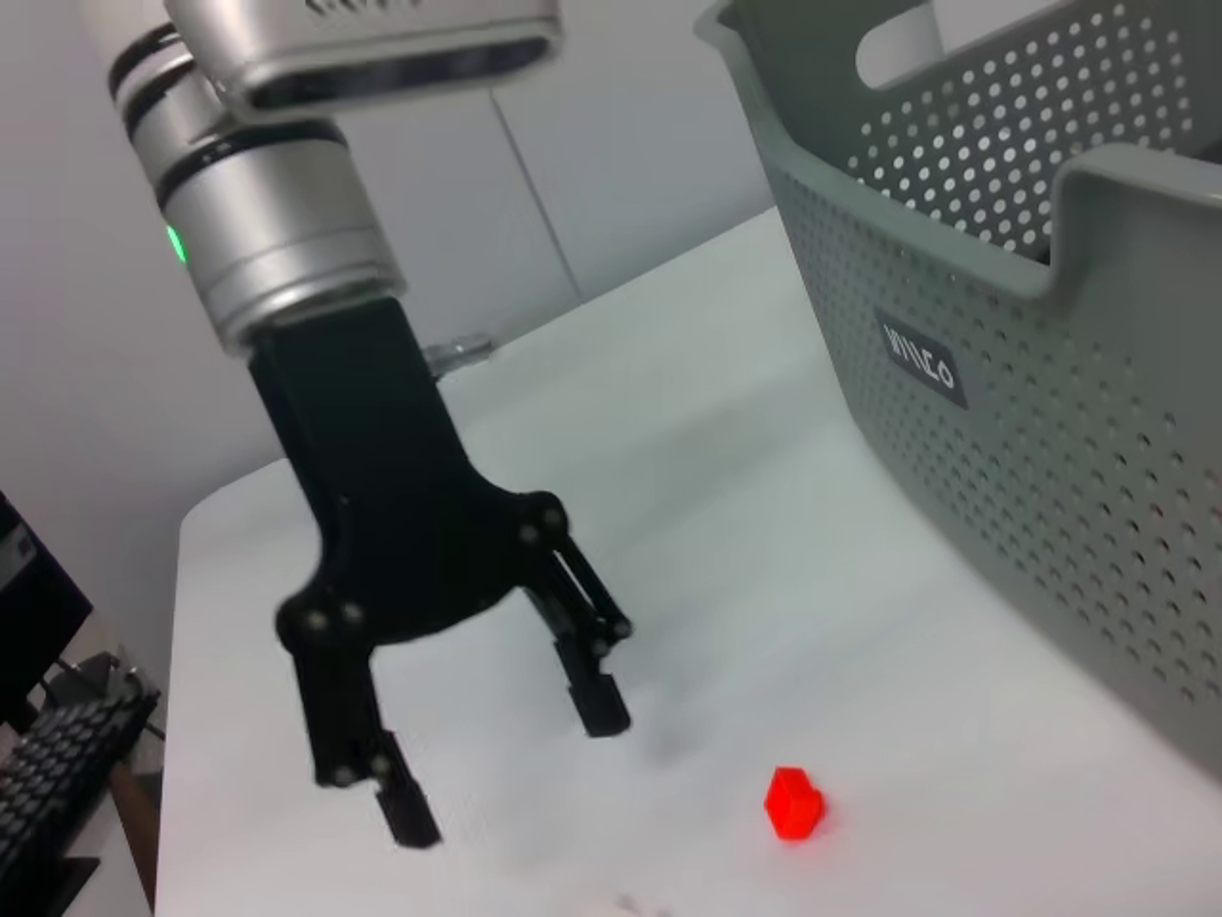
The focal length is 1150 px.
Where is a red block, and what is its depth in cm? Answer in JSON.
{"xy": [795, 807], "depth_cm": 36.2}
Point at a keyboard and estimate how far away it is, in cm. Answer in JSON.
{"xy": [52, 778], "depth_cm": 94.2}
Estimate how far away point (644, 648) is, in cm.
47.4
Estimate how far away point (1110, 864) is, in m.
0.320
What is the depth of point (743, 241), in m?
0.789
